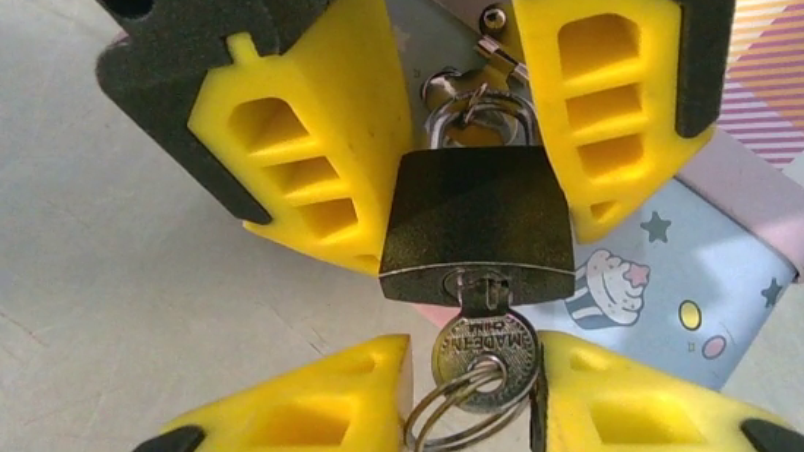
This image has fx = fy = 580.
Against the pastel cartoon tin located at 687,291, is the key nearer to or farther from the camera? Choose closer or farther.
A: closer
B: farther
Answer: A: closer
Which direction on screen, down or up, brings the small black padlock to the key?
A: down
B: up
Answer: A: down
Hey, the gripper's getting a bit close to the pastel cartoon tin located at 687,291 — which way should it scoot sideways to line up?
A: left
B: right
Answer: B: right
